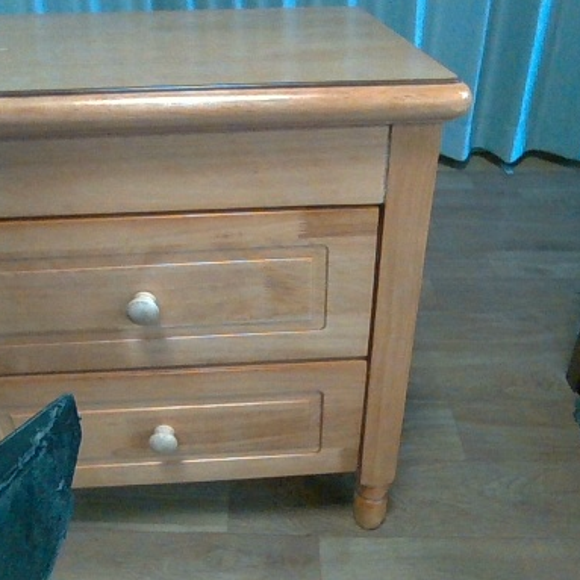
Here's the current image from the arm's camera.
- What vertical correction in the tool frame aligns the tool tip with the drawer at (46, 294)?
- Down 183 millimetres.
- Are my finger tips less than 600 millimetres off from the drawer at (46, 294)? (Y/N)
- Y.
